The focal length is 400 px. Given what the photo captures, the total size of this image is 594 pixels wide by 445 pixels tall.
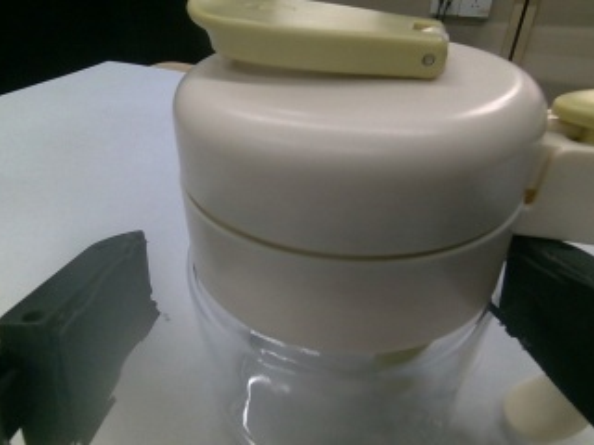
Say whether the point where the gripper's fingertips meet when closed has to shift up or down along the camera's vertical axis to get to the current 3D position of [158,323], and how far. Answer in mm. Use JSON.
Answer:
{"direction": "down", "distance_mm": 36}

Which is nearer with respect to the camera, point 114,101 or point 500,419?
point 500,419

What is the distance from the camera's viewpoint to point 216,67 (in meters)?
0.083

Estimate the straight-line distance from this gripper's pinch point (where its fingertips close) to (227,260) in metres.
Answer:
0.039

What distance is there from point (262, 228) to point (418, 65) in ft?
0.134

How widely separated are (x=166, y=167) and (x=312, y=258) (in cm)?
24.6

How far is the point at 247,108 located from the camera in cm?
6.7

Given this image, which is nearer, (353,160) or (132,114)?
(353,160)

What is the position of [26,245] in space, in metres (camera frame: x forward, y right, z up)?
(0.218, -0.150, -0.013)

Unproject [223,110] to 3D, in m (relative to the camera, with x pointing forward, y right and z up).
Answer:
(0.068, -0.013, 0.019)

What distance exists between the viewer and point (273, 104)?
67 mm

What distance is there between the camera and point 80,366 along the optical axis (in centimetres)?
5.9

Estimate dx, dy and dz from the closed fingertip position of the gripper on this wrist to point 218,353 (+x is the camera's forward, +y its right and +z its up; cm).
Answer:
(5.1, -3.8, -4.5)

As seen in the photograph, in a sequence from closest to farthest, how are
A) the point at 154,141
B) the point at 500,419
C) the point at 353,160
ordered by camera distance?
the point at 353,160 → the point at 500,419 → the point at 154,141

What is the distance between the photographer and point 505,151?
66mm

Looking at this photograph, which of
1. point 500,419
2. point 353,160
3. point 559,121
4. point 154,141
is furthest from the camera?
point 154,141

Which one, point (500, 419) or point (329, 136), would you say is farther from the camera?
point (500, 419)

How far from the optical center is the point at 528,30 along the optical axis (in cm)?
122.4

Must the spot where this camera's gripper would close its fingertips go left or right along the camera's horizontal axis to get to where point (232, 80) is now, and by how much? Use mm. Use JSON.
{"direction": "left", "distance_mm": 18}

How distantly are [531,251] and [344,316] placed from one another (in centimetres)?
4.0

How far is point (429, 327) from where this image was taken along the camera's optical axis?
0.261 feet

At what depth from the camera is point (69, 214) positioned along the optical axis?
242 mm

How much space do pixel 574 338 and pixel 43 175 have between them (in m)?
0.315

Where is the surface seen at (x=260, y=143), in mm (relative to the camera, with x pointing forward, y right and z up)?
(64, -6, 12)

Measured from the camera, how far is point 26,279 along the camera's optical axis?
0.646ft

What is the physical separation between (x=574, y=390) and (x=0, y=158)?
1.206 feet
